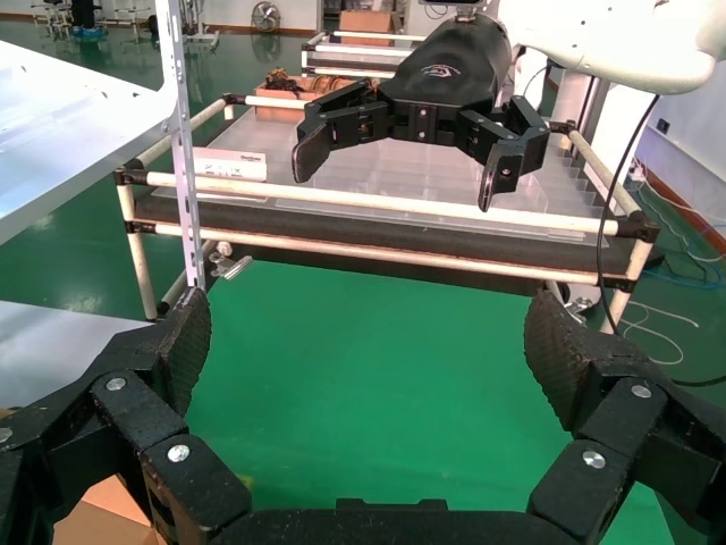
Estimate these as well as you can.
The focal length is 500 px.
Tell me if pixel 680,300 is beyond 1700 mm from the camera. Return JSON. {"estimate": true}
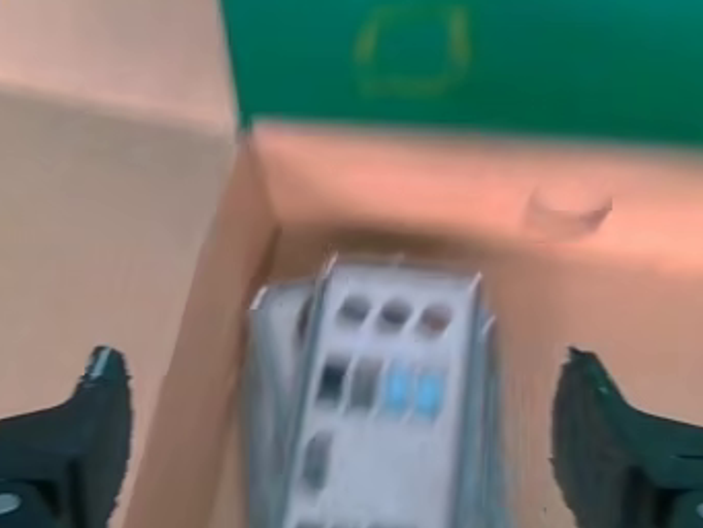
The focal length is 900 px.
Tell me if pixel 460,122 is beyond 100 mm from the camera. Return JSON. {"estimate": true}
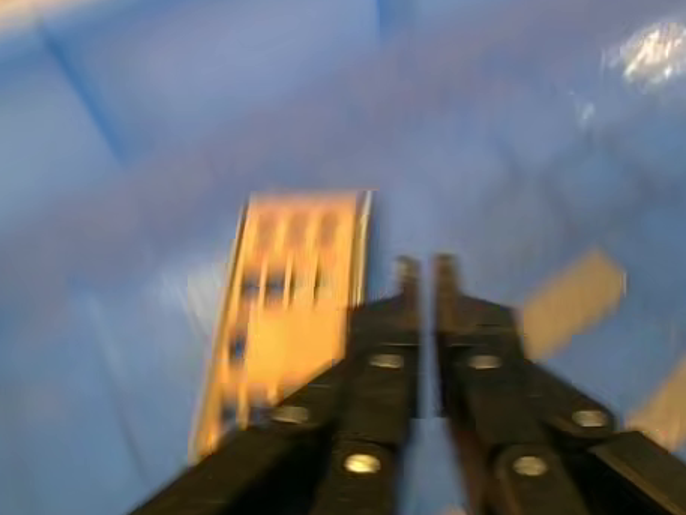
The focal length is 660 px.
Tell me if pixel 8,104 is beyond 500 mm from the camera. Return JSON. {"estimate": false}
